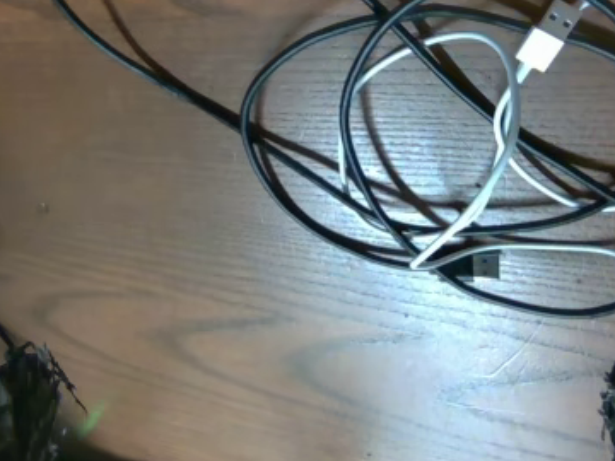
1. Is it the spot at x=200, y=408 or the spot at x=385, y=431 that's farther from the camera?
spot at x=200, y=408
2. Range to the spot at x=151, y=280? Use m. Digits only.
0.376
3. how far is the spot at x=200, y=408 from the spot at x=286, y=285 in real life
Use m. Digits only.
0.156
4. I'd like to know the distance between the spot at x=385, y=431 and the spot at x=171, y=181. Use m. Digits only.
0.214
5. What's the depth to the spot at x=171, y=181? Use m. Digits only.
0.325
